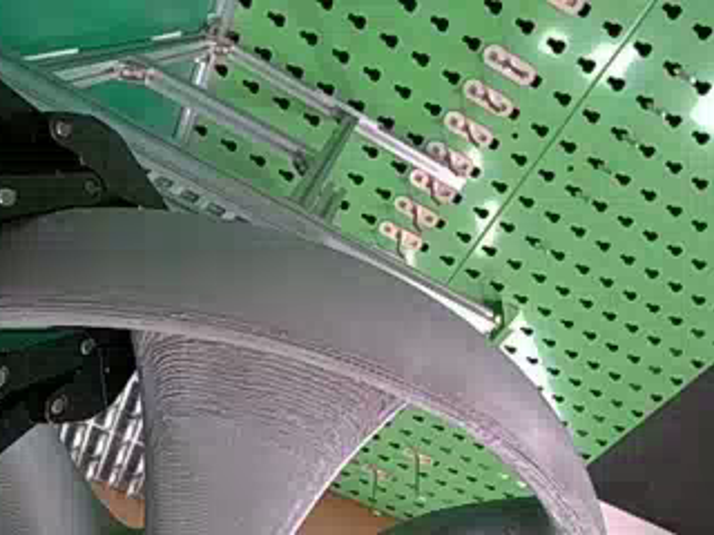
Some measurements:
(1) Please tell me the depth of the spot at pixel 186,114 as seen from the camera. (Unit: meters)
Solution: 0.727 meters
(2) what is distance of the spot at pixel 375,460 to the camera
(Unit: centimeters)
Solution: 108.3 centimeters
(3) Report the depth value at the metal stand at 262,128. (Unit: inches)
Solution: 19.5 inches
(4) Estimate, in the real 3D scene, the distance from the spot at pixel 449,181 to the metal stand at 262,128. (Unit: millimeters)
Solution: 326 millimeters
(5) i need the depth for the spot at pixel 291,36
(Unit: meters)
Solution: 0.671 meters
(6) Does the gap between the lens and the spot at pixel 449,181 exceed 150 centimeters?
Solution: no
